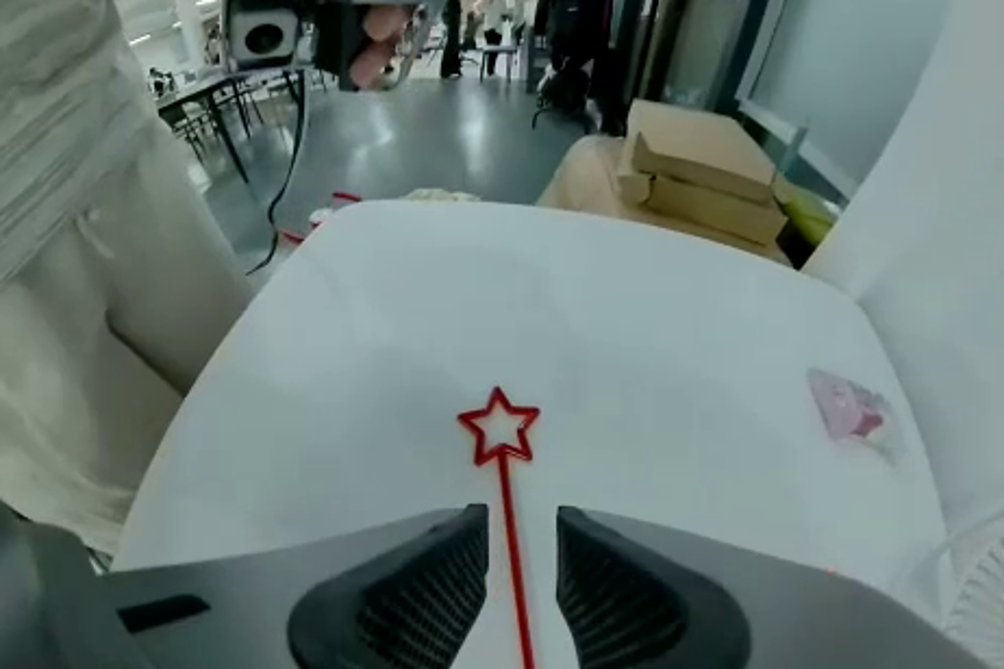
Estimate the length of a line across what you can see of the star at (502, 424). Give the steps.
Actual span ≈ 3.8 cm
Edge pixels: (467, 429), (534, 420)
Apparent span = √((534 − 467)² + (429 − 420)²) = 68 px
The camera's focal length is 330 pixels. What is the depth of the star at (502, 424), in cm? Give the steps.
Distance from the camera = focal length × actual span / apparent span = 330 × 3.8 / 68 = 18.4 cm
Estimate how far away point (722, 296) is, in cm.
26.2
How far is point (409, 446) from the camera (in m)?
0.171
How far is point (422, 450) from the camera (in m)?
0.170
